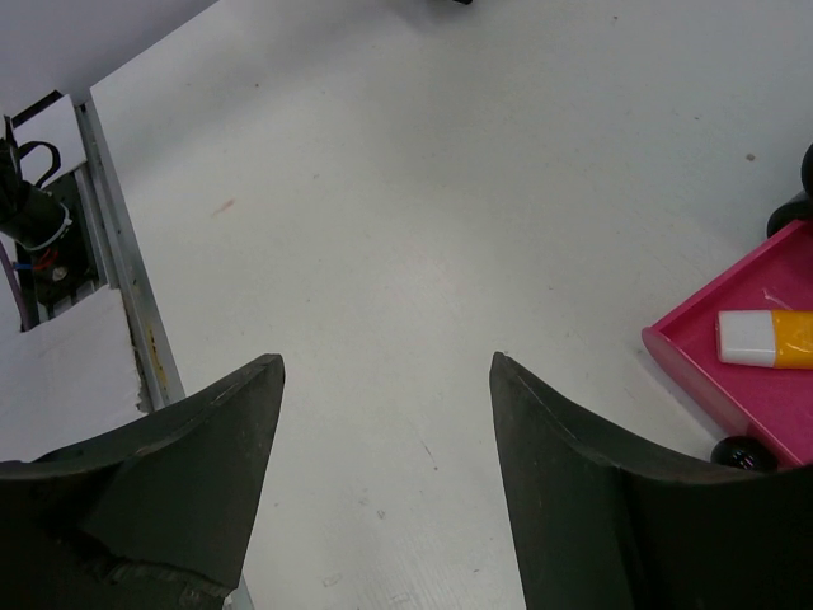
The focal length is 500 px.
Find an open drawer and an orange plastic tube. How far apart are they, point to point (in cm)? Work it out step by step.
Open drawer: at (769, 286), depth ≈ 31.3 cm
Orange plastic tube: at (781, 339), depth ≈ 28.2 cm
Offset across the image ≈ 3.6 cm
Depth offset = 31.3 − 28.2 = 3.1 cm
Distance = √(offset across the image² + depth offset²) = √(3.6² + 3.1²) = 4.8 cm
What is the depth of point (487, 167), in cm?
44.4
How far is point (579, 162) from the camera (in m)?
0.416
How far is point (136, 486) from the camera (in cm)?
7.1
